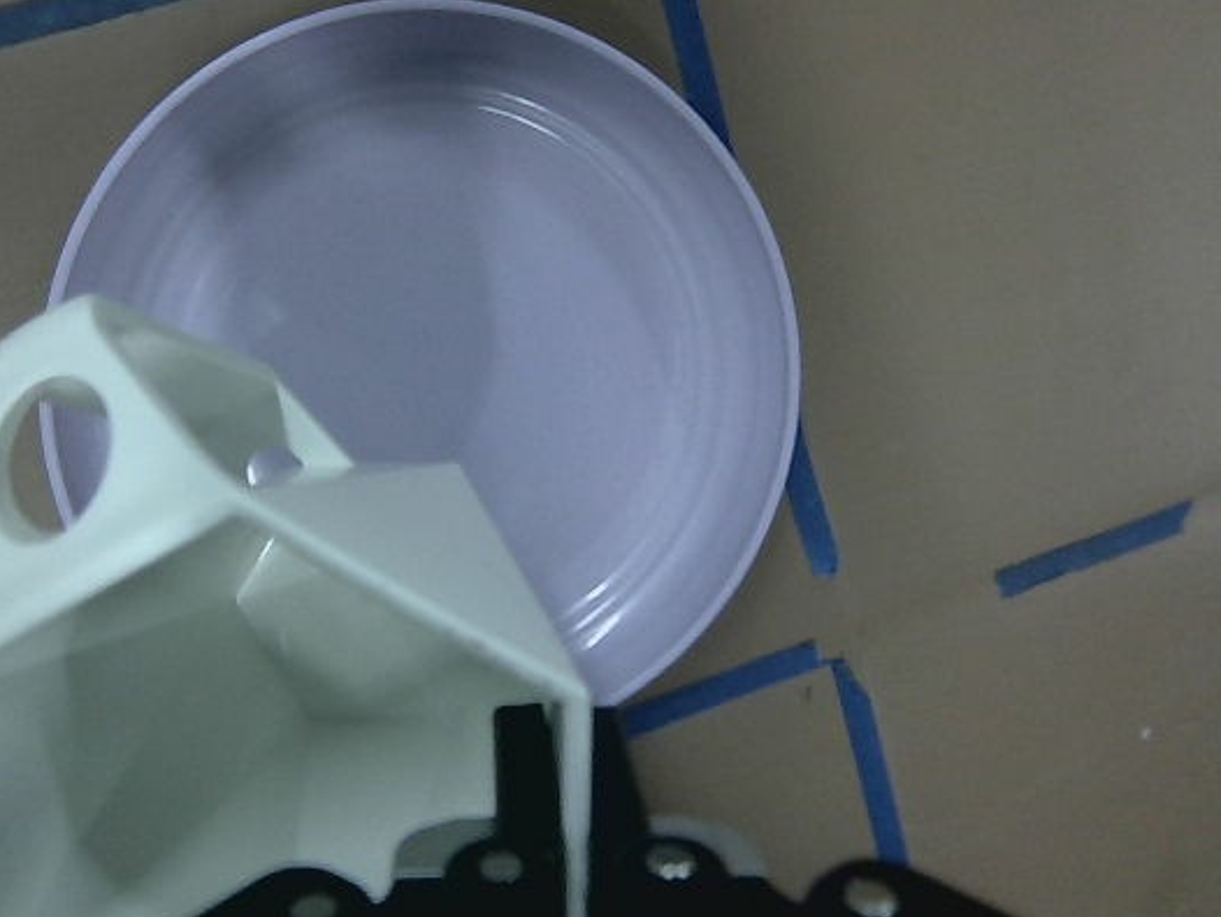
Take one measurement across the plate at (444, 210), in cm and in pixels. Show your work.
Physical size ≈ 18.7 cm
Opposite edges: (196, 75), (777, 499)
Size in the image = √((777 - 196)² + (499 - 75)²) = 719 px
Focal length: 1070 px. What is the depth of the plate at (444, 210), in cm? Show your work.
Depth = focal length × physical size / size in the image = 1070 × 18.7 / 719 = 27.8 cm
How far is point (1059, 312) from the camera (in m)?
0.309
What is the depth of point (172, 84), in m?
0.274
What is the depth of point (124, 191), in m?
0.262
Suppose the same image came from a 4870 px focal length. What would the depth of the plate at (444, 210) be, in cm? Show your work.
Depth = focal length × physical size / size in the image = 4870 × 18.7 / 719 = 126.7 cm
